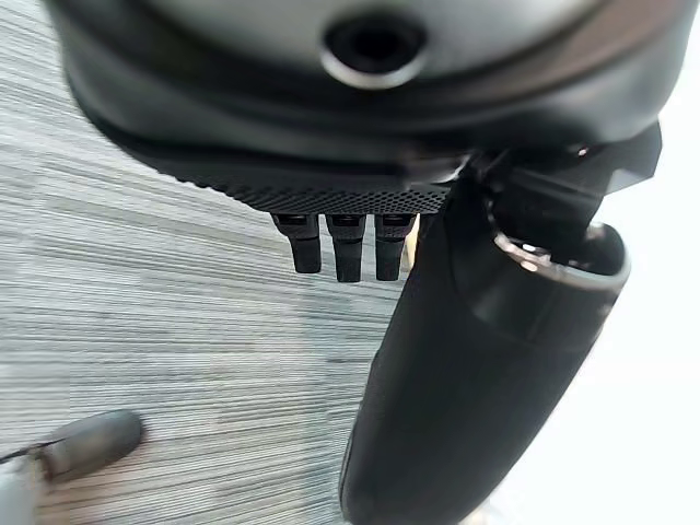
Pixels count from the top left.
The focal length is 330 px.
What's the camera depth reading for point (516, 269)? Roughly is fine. 5 centimeters.
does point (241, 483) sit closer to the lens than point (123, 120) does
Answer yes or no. No.
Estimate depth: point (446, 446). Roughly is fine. 7 centimeters.
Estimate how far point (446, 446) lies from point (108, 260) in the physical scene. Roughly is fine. 61 centimeters.
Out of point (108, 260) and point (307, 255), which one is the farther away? Point (108, 260).
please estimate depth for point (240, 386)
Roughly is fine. 58 centimeters.
